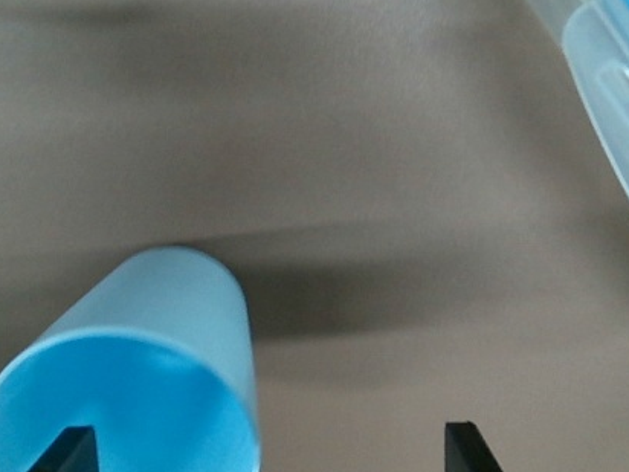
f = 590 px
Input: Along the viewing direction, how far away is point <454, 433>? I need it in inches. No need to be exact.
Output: 6 in.
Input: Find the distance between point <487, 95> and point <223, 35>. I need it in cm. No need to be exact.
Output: 10 cm.
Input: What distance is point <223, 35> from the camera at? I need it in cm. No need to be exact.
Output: 21 cm.
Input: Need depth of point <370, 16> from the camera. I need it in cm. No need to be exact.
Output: 21 cm.
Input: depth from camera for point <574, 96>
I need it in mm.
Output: 217 mm.
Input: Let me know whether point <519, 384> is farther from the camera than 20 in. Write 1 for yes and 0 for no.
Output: 0
